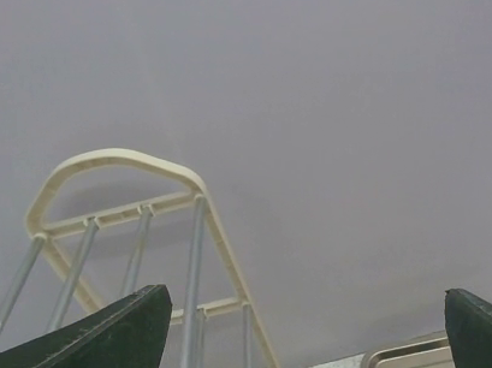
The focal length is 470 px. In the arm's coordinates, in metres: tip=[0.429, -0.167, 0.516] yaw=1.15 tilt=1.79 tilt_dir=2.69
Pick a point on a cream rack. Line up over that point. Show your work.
Cream rack: pixel (116, 156)
Where the gripper would land: below the image
Offset right in the image ≈ -0.192 m
Offset up in the image ≈ 0.278 m
Image right, in the arm's axes = (cos(yaw), sin(yaw)) = (cos(1.15), sin(1.15)) = (0.408, 0.913)
Image up, in the arm's axes = (-sin(yaw), cos(yaw)) = (-0.913, 0.408)
Move = offset right × image right + offset up × image up = -0.192 × (0.408, 0.913) + 0.278 × (-0.913, 0.408) = (-0.332, -0.062) m
New position = tip + move = (0.429, -0.167) + (-0.332, -0.062) = (0.097, -0.229) m
Distance to move = √((-0.332)² + (-0.062)²) = 0.338 m
Lined up before moving (within 0.02 m)? 0.338 ≥ 0.02, so no
